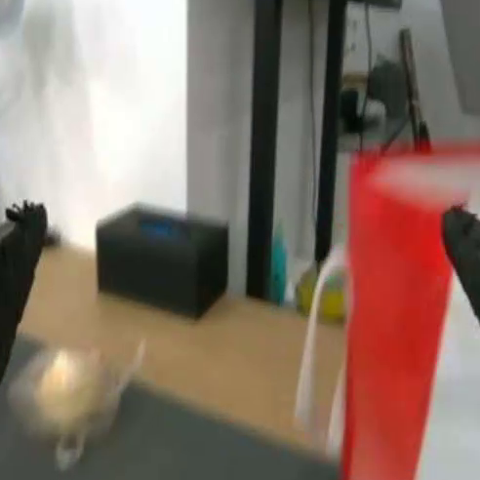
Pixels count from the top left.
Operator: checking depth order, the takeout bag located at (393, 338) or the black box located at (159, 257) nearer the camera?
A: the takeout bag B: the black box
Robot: A
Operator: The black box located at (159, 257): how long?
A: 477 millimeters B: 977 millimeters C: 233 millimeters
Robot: C
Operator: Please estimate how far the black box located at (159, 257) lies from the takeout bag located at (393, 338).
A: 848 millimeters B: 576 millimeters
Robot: B
